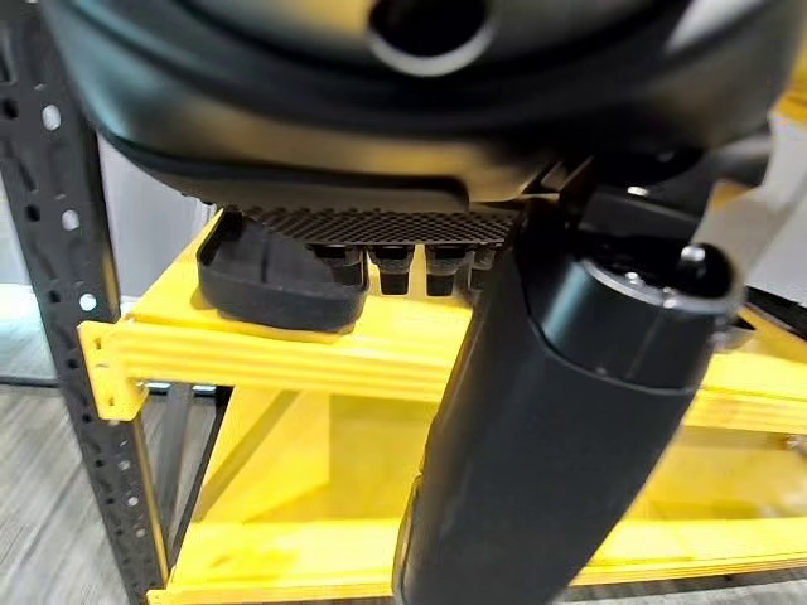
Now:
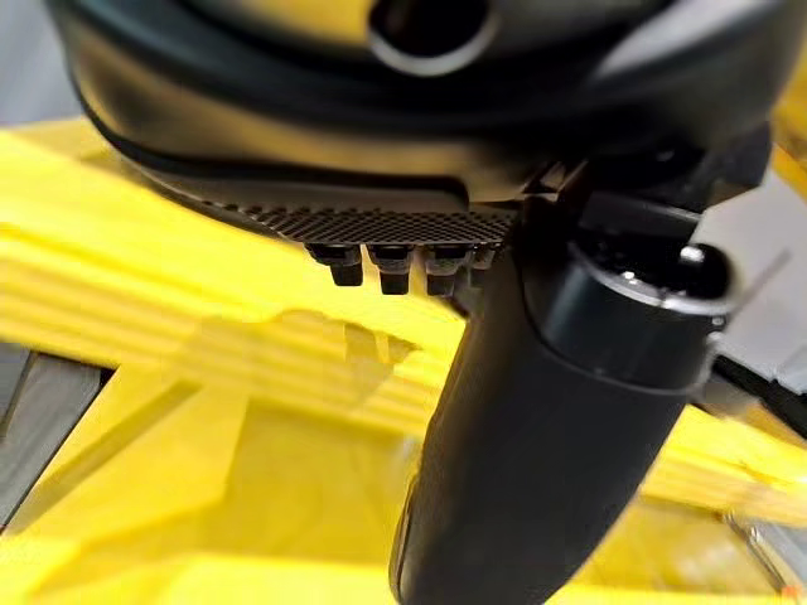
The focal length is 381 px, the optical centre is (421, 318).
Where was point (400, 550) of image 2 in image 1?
on the gripper
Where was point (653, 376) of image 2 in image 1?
on the gripper
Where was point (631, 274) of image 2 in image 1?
on the gripper
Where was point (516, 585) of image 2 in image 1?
on the gripper
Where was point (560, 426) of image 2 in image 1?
on the gripper
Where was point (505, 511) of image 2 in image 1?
on the gripper
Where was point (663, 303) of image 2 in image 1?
on the gripper
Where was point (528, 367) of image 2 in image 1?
on the gripper
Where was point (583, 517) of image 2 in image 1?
on the gripper
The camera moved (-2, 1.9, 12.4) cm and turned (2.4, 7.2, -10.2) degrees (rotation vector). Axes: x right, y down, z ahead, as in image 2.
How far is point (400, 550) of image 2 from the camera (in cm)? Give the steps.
Same point in image 1: it moves with the camera, so can't triangulate
Depth by eye ≈ 10.1 cm
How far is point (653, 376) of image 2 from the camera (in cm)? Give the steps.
Same point in image 1: it moves with the camera, so can't triangulate
Depth by eye ≈ 5.6 cm
